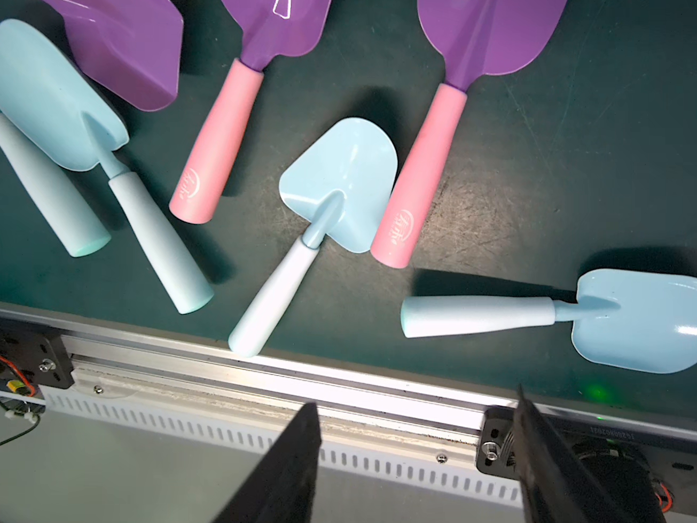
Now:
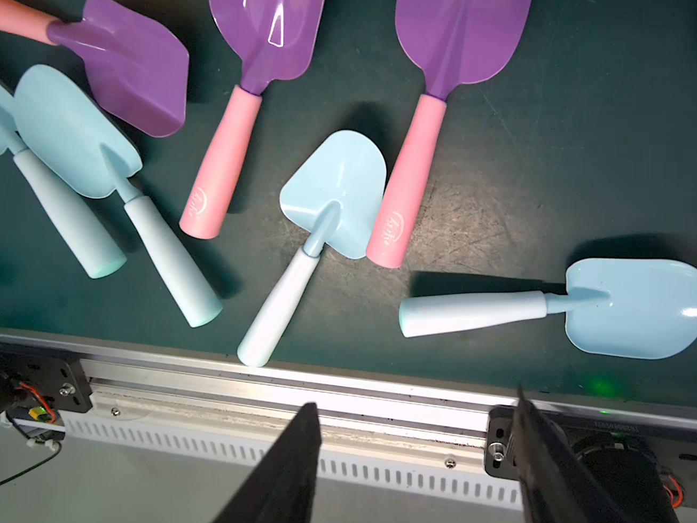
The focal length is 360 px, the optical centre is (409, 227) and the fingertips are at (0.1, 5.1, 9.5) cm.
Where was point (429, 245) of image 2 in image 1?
[436, 243]
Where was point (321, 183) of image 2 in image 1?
[324, 172]
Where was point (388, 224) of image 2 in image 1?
[397, 222]
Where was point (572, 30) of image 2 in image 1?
[611, 24]
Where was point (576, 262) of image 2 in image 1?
[590, 271]
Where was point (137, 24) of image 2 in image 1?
out of view
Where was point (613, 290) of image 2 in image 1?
[624, 301]
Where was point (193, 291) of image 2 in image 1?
[182, 276]
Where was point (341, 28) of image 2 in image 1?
[355, 3]
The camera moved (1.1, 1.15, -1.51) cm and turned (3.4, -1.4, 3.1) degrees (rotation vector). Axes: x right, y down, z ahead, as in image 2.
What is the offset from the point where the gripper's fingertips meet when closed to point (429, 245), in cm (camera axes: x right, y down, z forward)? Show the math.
Same point in image 1: (436, 243)
Lens distortion: small
Without the rotation = (436, 243) rotated by (-3.4, 1.4, -3.1) degrees = (446, 263)
Parallax in y = 263 - 245 = 18 px
Pixels from centre = 263 - 227 = 36 px
Depth = (focal length * move down - pixels from centre * move ahead) / parallax = (360 * 1.15 - 36 * (-1.51)) / 18 = (414 - (-54.36)) / 18 = 468.36 / 18 = 26.0 cm
Right of the camera = (x - centre x) * depth / focal length = (429 - 409) * 26.0 / 360 = 1.4 cm
Down from the camera = (y - centre y) * depth / focal length = (245 - 227) * 26.0 / 360 = 1.3 cm
Offset = (right, down, depth) - fingertips = (1.4, 1.3, 26.0) - (0.1, 5.1, 9.5) = (1.3, -3.8, 16.5) cm
Is that point where the fingertips would close? no
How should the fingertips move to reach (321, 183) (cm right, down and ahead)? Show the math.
Same point in image 1: (324, 172)
Lens distortion: small
Without the rotation = (324, 172) rotated by (-3.4, 1.4, -3.1) degrees = (332, 198)
Parallax in y = 198 - 183 = 15 px
Pixels from centre = 198 - 227 = -29 px
Depth = (focal length * move down - pixels from centre * move ahead) / parallax = (360 * 1.15 - (-29) * (-1.51)) / 15 = (414 - 43.79) / 15 = 370.21 / 15 = 24.7 cm
Right of the camera ≈ -6.0 cm
Down from the camera ≈ -2.8 cm
Offset = (right, down, depth) - fingertips = (-6.0, -2.8, 24.7) - (0.1, 5.1, 9.5) = (-6.1, -7.9, 15.2) cm
Is that point where the fingertips would close? no
